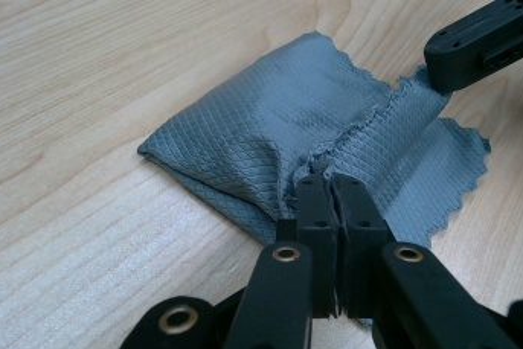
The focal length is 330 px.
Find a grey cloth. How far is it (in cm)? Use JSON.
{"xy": [302, 118], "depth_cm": 13.7}
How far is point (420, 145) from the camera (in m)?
0.168
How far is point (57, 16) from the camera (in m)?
0.172
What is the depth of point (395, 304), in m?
0.063
